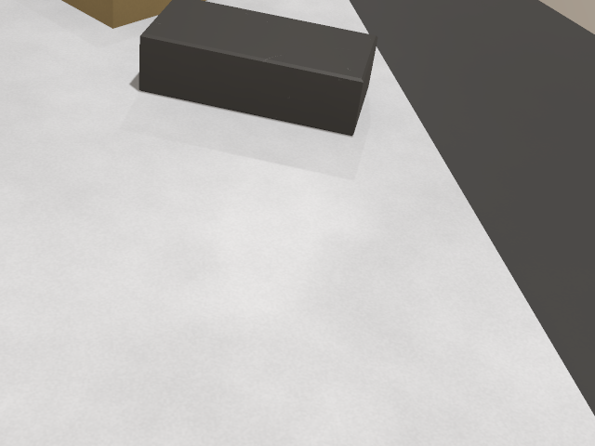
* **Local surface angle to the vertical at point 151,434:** 90°
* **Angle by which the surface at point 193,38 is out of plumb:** 89°
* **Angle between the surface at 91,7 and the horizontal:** 90°
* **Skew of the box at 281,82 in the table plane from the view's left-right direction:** 12°
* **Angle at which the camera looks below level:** 36°
